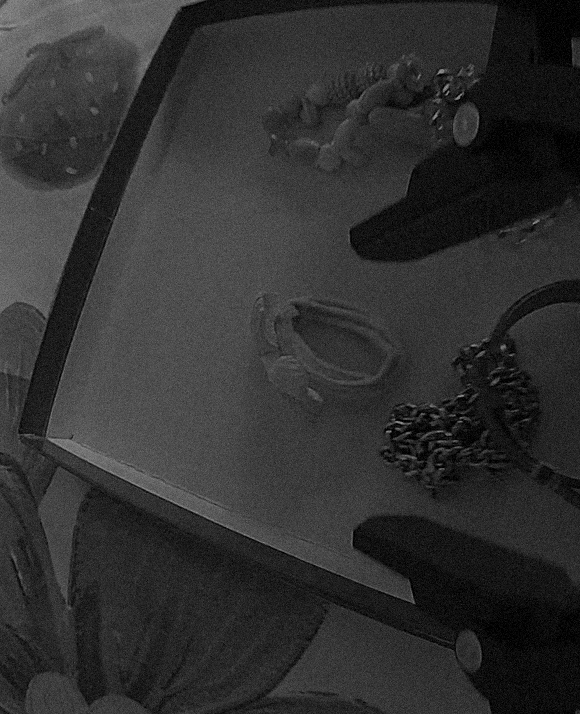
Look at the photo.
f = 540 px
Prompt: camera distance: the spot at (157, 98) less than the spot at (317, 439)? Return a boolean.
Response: False

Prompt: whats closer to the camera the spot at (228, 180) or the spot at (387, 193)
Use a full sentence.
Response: Between the spot at (228, 180) and the spot at (387, 193), the one more in the foreground is the spot at (387, 193).

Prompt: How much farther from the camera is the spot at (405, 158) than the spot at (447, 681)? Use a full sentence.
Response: From the viewpoint, the spot at (405, 158) is farther than the spot at (447, 681) by approximately 5.0 cm.

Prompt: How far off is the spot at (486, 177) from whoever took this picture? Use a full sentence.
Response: The distance between the lens and the spot at (486, 177) is 7.9 cm.

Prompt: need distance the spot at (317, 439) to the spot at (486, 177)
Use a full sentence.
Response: A straight line from the spot at (317, 439) to the spot at (486, 177) would be 10.8 cm long.

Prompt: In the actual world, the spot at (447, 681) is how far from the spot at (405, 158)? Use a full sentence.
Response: From the spot at (447, 681) to the spot at (405, 158) it is 16.9 cm.

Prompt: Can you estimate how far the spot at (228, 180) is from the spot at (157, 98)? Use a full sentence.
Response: The distance from the spot at (157, 98) to the spot at (228, 180) is 5.8 cm.

